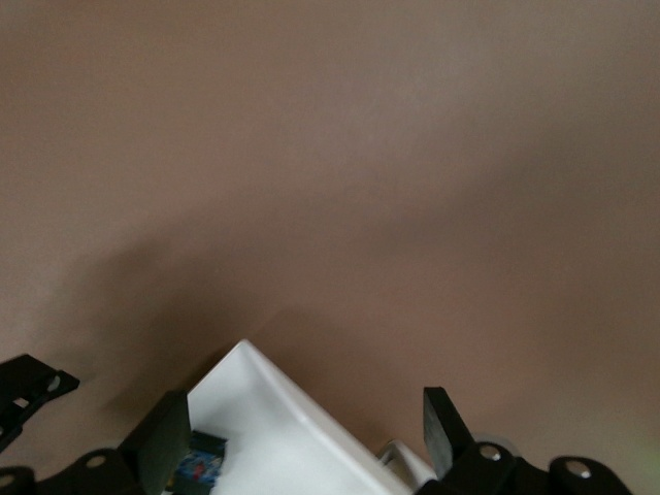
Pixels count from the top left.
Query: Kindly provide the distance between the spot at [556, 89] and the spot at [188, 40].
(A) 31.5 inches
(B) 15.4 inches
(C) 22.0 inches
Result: (B) 15.4 inches
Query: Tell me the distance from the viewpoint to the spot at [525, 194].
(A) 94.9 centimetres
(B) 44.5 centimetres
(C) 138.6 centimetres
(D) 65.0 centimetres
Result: (B) 44.5 centimetres
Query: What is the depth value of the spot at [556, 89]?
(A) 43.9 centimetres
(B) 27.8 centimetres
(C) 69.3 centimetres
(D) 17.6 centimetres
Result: (A) 43.9 centimetres
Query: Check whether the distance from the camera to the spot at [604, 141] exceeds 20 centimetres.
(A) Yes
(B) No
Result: (A) Yes
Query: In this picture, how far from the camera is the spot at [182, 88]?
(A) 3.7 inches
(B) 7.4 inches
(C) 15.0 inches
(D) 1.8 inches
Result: (C) 15.0 inches
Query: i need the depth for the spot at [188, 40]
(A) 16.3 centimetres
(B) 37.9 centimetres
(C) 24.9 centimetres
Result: (B) 37.9 centimetres
